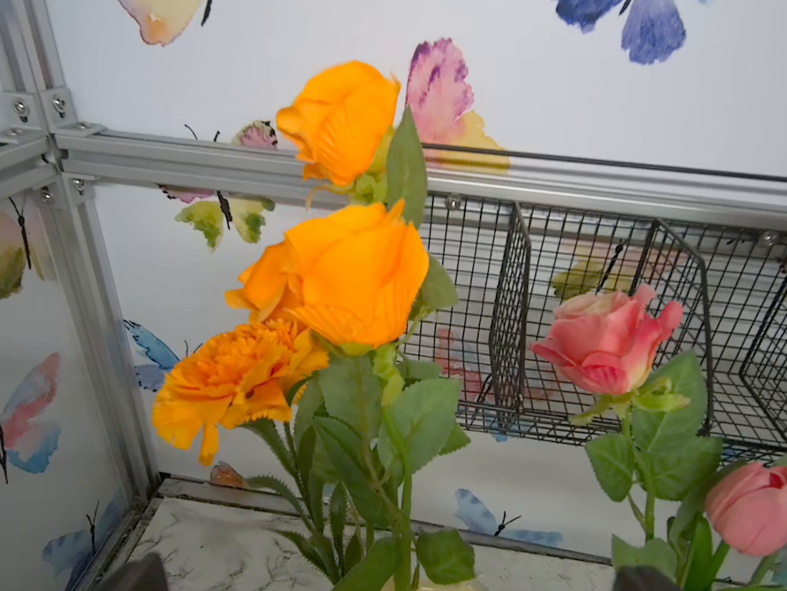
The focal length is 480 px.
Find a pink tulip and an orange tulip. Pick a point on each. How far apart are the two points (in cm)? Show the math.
Pink tulip: at (754, 503), depth: about 24.1 cm
Orange tulip: at (339, 118), depth: about 25.2 cm
Offset in the image plane: about 27.9 cm
Depth offset = 25.2 - 24.1 = 1.1 cm
Straight-line distance = sqrt(offset in the image plane^2 + depth offset^2) = sqrt(27.9^2 + 1.1^2) = 27.9 cm
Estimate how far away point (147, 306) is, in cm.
49.9
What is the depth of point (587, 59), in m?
0.354
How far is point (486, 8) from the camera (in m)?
0.345
